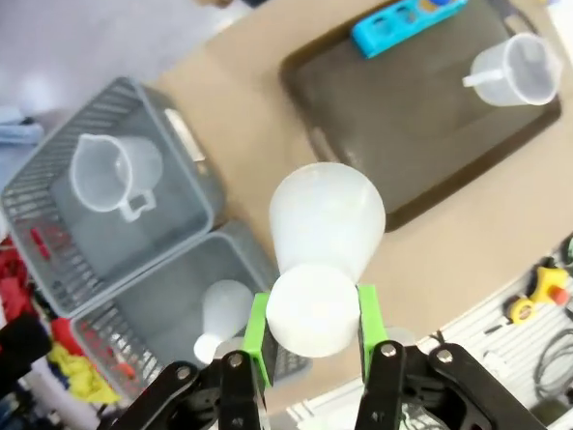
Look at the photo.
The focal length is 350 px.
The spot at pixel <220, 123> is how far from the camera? The distance between the lens and the spot at pixel <220, 123> is 19.5 inches.
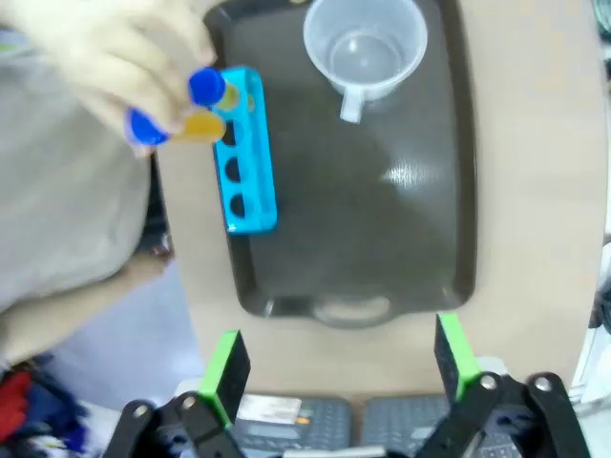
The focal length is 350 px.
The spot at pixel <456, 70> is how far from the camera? The distance between the lens and the spot at pixel <456, 70> is 12.5 inches.
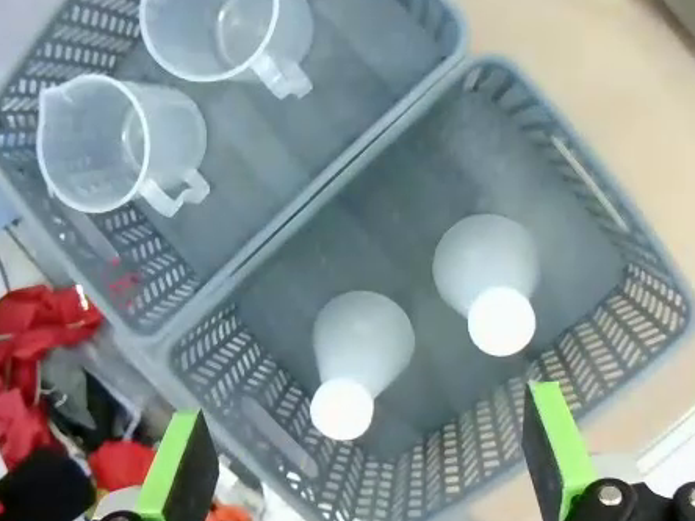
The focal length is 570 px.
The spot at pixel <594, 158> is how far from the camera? The distance between the lens and the spot at pixel <594, 158> is 12.0 inches.
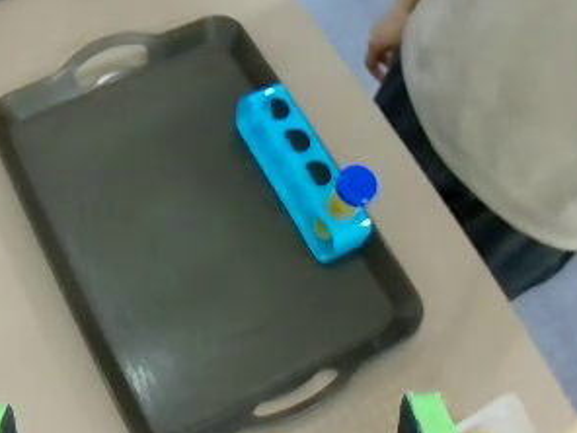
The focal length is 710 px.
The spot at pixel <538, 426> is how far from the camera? The distance between the lens and the spot at pixel <538, 426> is 25.3 inches.
